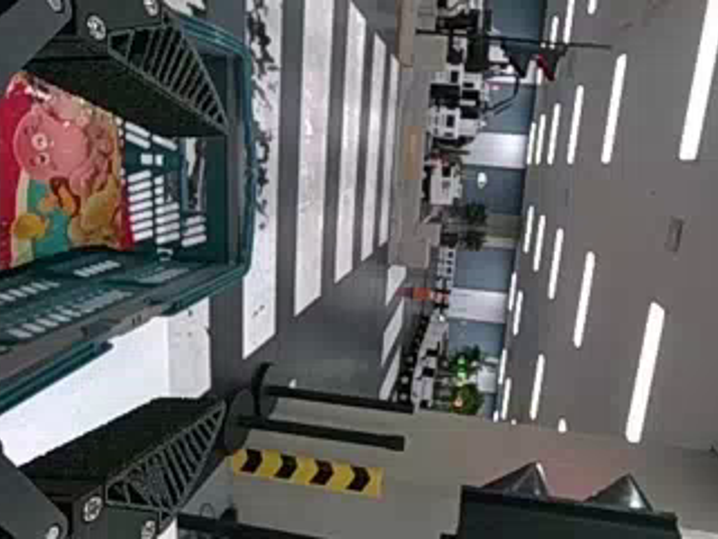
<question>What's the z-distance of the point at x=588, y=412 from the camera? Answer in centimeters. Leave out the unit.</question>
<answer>530</answer>
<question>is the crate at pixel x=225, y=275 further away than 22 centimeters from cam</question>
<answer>yes</answer>
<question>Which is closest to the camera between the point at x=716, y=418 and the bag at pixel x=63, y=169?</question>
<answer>bag at pixel x=63, y=169</answer>
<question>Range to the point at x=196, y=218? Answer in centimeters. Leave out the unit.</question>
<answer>47</answer>
